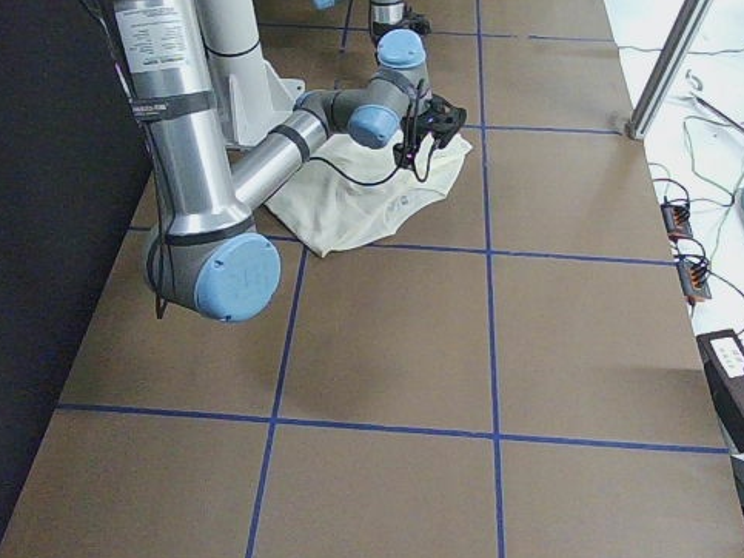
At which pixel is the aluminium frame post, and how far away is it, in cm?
(695, 19), 115.9 cm
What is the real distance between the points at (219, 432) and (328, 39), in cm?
116.8
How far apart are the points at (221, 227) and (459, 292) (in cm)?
61.8
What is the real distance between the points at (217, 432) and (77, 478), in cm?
23.7
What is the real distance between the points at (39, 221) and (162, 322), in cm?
28.6
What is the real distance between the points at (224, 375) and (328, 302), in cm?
24.5
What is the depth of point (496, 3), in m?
1.79
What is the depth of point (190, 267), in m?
0.69
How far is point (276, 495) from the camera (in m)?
0.95
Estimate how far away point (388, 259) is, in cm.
122.5
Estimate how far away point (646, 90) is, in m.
1.34
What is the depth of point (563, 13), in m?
1.77
